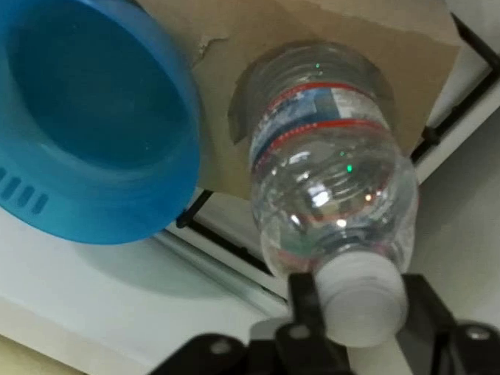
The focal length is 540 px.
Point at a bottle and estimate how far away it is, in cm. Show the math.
Location: (335, 192)
Opposite edges: (251, 199), (417, 190)
Size in the image = sqrt((417 - 251)^2 + (199 - 190)^2) = 166 px
True size: about 6.1 cm
Distance from the camera = focal length * true size / size in the image = 540 * 6.1 / 166 = 19.8 cm
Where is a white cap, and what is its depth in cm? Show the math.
Location: (358, 280)
Opposite edges: (352, 251), (373, 346)
Size in the image = sqrt((373 - 352)^2 + (346 - 251)^2) = 97 px
True size: about 2.9 cm
Distance from the camera = focal length * true size / size in the image = 540 * 2.9 / 97 = 16.1 cm
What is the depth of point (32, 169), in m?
0.279
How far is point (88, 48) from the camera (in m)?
0.259
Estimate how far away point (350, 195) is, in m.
0.182
